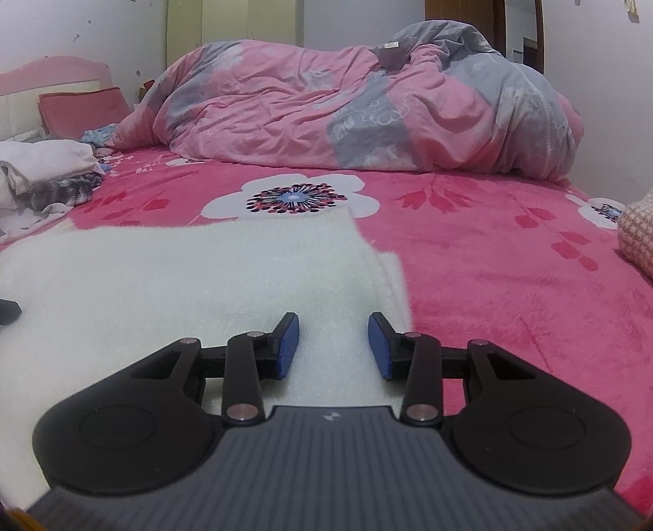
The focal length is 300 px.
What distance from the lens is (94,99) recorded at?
41.34 inches

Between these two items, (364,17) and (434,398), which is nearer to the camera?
(434,398)

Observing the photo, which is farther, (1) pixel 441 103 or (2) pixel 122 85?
(2) pixel 122 85

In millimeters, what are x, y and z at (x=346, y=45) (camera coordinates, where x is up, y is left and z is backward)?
(1643, -121, -2035)

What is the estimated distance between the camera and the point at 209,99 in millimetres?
792

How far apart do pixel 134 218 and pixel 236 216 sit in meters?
0.172

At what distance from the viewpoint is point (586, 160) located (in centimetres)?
111.5

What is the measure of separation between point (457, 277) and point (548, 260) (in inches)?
5.03

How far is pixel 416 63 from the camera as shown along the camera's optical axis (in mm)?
610

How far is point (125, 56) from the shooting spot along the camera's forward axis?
1.320 metres

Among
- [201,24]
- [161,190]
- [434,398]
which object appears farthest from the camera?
[201,24]

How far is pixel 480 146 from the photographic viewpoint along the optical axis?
1.668 feet

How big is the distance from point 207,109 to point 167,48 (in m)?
1.763

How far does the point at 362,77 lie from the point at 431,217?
57.8 centimetres

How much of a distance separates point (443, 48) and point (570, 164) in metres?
0.436

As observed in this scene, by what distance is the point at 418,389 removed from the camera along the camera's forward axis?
65 mm

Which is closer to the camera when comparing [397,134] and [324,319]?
[324,319]

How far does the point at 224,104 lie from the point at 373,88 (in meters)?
0.435

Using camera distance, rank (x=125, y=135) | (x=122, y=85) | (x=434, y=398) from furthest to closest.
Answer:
(x=122, y=85), (x=125, y=135), (x=434, y=398)

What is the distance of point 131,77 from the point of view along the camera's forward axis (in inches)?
56.85

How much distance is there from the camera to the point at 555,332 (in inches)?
6.52

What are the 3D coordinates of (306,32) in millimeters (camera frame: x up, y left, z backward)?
(1769, 204, -1999)

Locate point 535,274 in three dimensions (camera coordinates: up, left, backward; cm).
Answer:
(-2.0, -18.8, -23.7)
